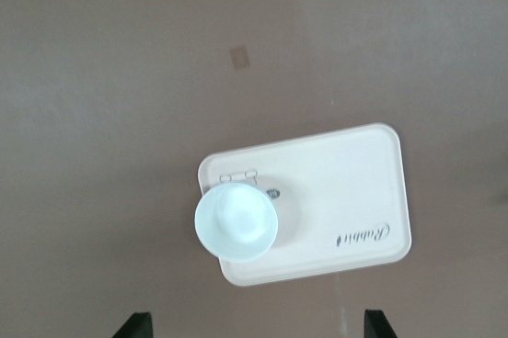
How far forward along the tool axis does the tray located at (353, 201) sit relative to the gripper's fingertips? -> Along where the gripper points, the separation between its tips and the tray located at (353, 201) is 0.387 m.
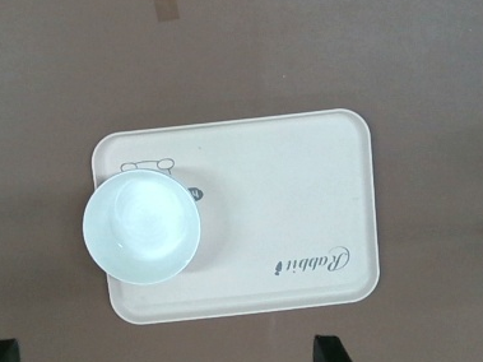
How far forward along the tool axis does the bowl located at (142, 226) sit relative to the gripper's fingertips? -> Along where the gripper points, the separation between its tips and the bowl is 0.373 m.
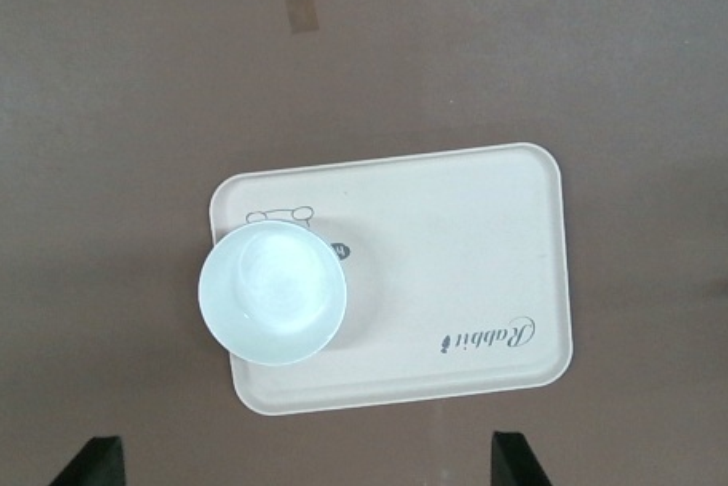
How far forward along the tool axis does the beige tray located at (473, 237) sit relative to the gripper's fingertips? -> Along where the gripper points, the separation between its tips and the beige tray located at (473, 237) is 0.383 m.
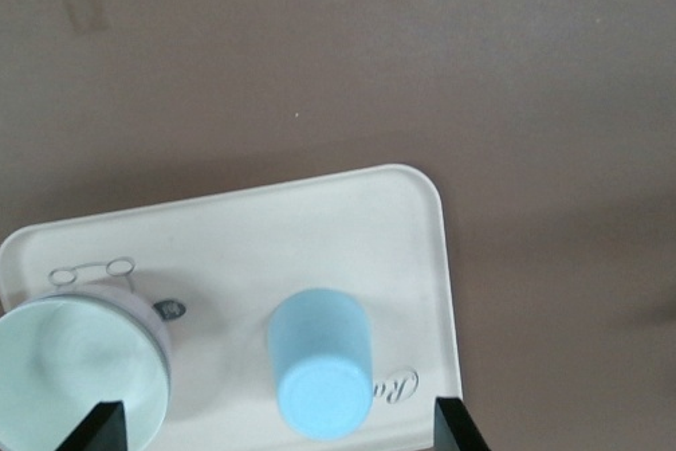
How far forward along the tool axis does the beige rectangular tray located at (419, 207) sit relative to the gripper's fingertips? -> Along where the gripper points, the separation between its tips and the beige rectangular tray located at (419, 207) is 0.202 m.
